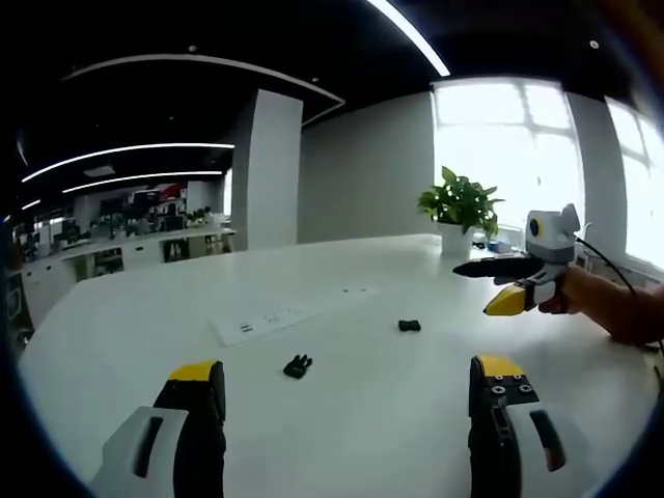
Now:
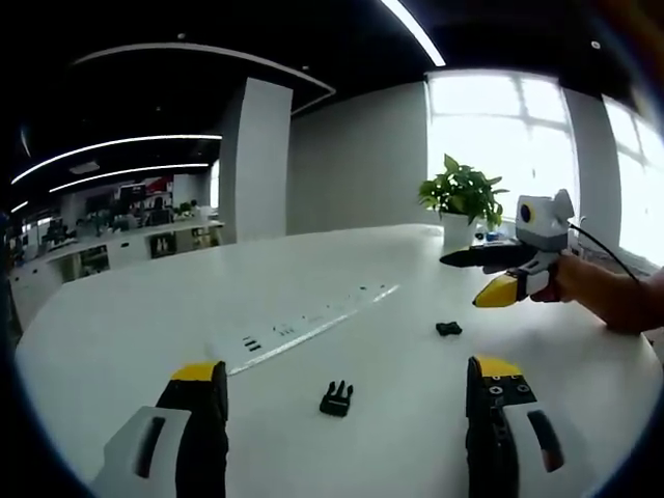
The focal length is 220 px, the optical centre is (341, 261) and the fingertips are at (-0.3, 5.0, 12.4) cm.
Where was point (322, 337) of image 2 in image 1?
[301, 325]
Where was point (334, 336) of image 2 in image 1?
[316, 326]
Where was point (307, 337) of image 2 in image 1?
[289, 324]
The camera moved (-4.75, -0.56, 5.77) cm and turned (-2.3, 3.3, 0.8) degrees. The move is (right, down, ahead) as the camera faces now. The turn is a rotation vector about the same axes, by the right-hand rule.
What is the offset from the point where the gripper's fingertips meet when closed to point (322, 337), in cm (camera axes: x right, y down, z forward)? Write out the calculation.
In image 1: (301, 325)
Lens distortion: small
With the camera's turn undone = (301, 325) rotated by (2.3, -3.3, -0.8) degrees = (289, 317)
Disparity in x = 289 - 322 = -33 px
Pixels from centre = 289 - 341 = -52 px
Depth = (focal length * move right - pixels from centre * move ahead) / disparity = (220 * (-4.75) - (-52) * 5.77) / (-33) = (-1045 - (-300.04)) / (-33) = -744.96 / (-33) = 22.6 cm
Right of the camera ≈ -2.1 cm
Down from the camera ≈ 8.3 cm
Offset = (right, down, depth) - fingertips = (-2.1, 8.3, 22.6) - (-0.3, 5.0, 12.4) = (-1.8, 3.3, 10.2) cm
Between the fingers? no
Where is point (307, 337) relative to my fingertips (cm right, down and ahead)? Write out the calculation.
In image 1: (289, 324)
Lens distortion: small
With the camera's turn undone = (289, 324) rotated by (2.3, -3.3, -0.8) degrees = (277, 316)
Disparity in x = 277 - 307 = -30 px
Pixels from centre = 277 - 341 = -64 px
Depth = (focal length * move right - pixels from centre * move ahead) / disparity = (220 * (-4.75) - (-64) * 5.77) / (-30) = (-1045 - (-369.28)) / (-30) = -675.72 / (-30) = 22.5 cm
Right of the camera ≈ -3.7 cm
Down from the camera ≈ 8.2 cm
Offset = (right, down, depth) - fingertips = (-3.7, 8.2, 22.5) - (-0.3, 5.0, 12.4) = (-3.4, 3.2, 10.1) cm
Between the fingers? no
